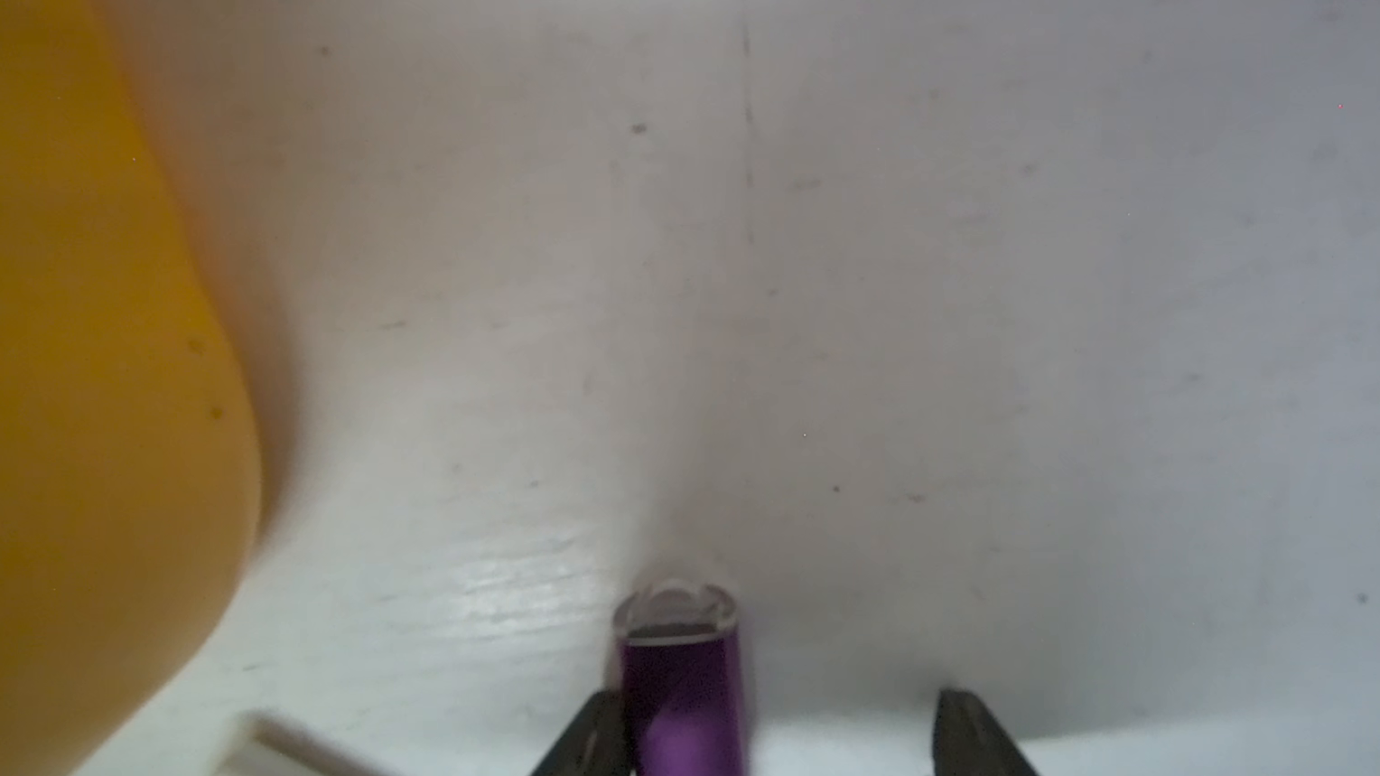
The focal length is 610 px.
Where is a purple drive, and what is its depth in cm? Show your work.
Pixel: (676, 621)
Edge pixels: (633, 744), (743, 738)
Apparent size = sqrt((743 - 633)**2 + (744 - 738)**2) = 110 px
Physical size ~ 1.6 cm
Depth = focal length * physical size / apparent size = 610 * 1.6 / 110 = 8.9 cm
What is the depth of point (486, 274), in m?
0.075
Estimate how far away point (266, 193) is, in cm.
7.2
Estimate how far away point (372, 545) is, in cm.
8.7
